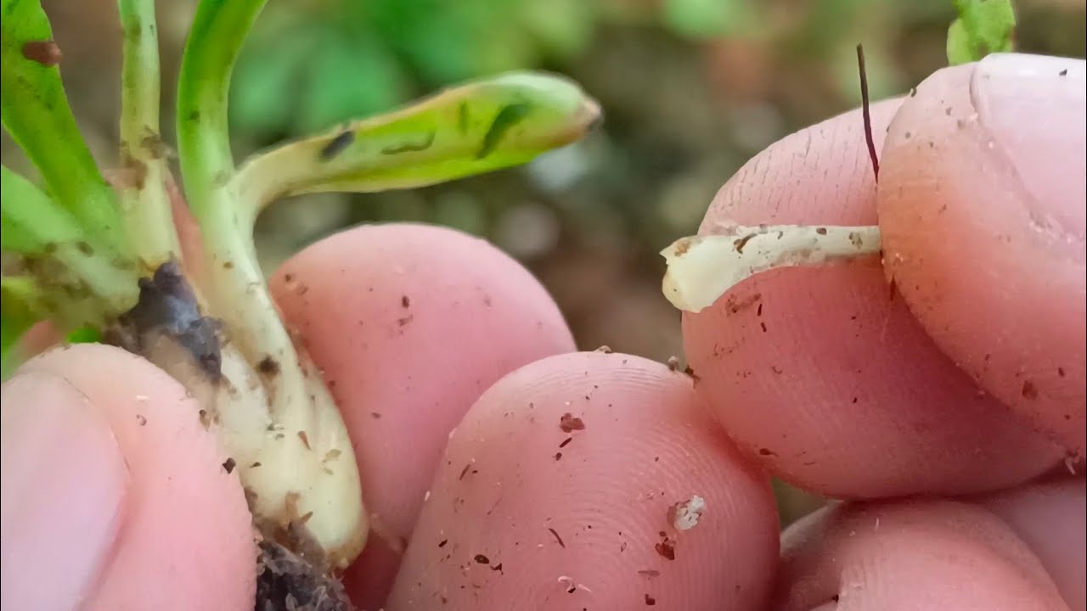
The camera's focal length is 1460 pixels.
**Question:** Before I do anything, I need to know how wide the green leaf at (427,140) is. Roughly is fine.
**Answer:** 4 mm

**Question:** How far off is the white root at (754,255) from the green leaf at (427,140)?
A. 25 mm
B. 36 mm
**Answer:** A

**Question:** What distance separates the green leaf at (427,140) from the camera?
A. 270 mm
B. 146 mm
C. 79 mm
**Answer:** C

**Question:** I want to know how far the white root at (754,255) is from the camera.
A. 28 mm
B. 60 mm
C. 131 mm
**Answer:** B

